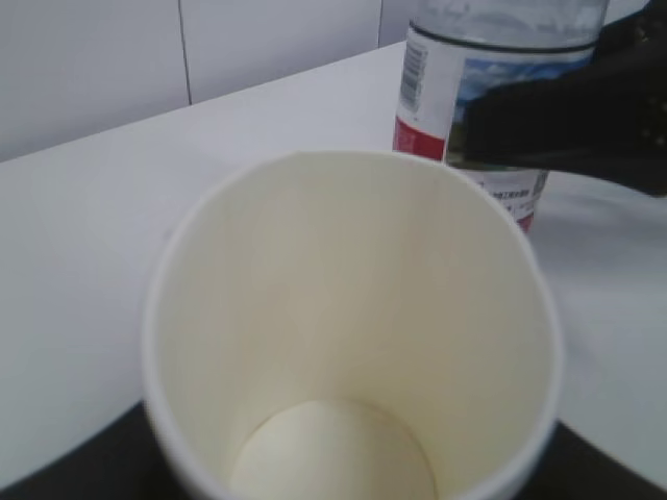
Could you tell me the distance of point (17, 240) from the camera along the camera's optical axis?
26.9cm

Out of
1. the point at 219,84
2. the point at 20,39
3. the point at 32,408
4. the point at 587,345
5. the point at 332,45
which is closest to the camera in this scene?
the point at 32,408

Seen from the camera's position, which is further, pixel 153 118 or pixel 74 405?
pixel 153 118

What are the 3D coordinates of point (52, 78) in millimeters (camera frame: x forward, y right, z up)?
(358, -194, 107)

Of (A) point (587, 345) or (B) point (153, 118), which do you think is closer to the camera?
(A) point (587, 345)

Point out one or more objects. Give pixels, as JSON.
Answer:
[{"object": "bottle", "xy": [437, 82]}]

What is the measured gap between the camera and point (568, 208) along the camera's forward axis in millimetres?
323

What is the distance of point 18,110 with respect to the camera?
0.349 metres

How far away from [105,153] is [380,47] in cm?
41.3

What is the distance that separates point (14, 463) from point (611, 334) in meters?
0.237

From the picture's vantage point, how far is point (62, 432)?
0.176 m

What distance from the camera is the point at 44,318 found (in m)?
0.222

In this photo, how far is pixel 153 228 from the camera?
0.282m

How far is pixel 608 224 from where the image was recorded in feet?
1.016

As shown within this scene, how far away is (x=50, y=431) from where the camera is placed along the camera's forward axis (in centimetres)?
17.6

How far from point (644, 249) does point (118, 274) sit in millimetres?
281

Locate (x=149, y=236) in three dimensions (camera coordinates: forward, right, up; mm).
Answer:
(276, -99, -2)

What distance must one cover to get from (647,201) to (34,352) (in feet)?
1.161
